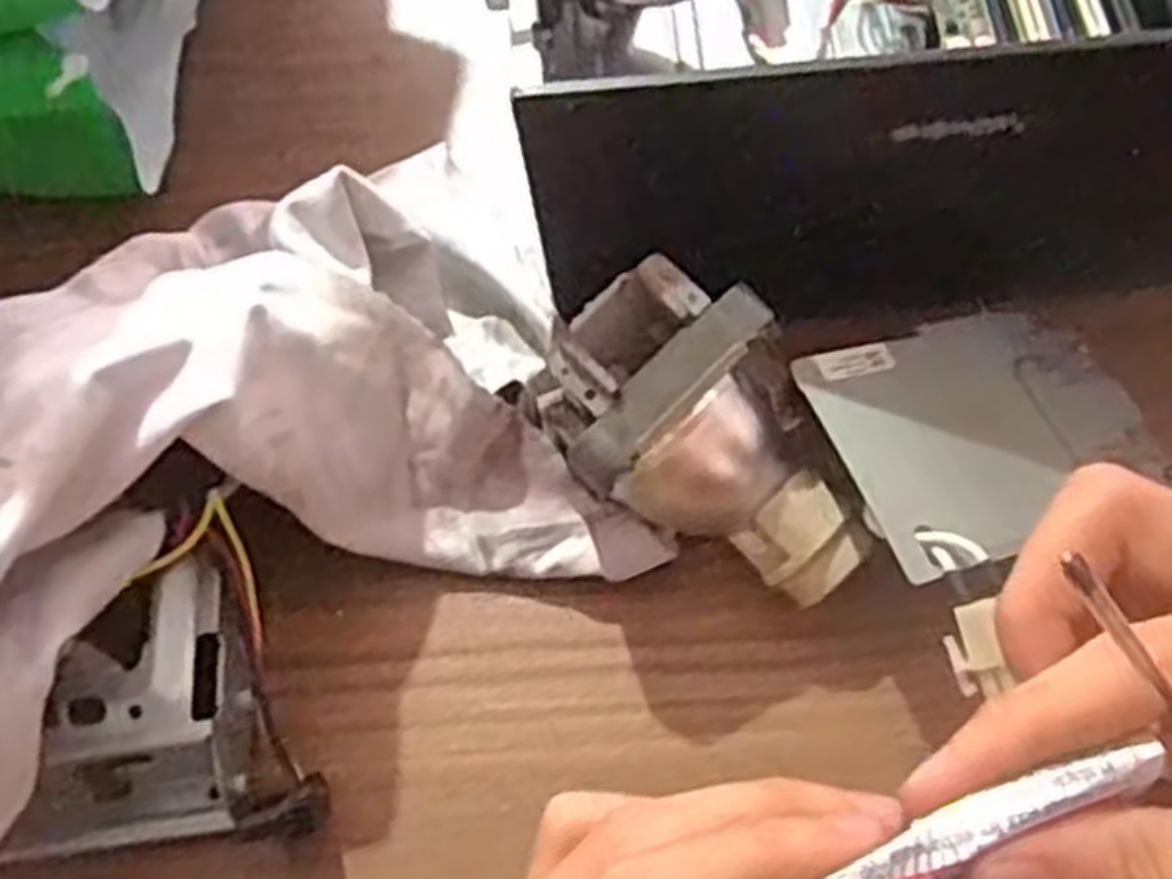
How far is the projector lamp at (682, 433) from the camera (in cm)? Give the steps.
Opposite edges: (584, 306), (853, 575)
True size: about 9.4 cm
Size in the image = sqrt((853 - 584)^2 + (575 - 306)^2) = 380 px
Focal length: about 1220 px
Distance = focal length * true size / size in the image = 1220 * 9.4 / 380 = 30.2 cm
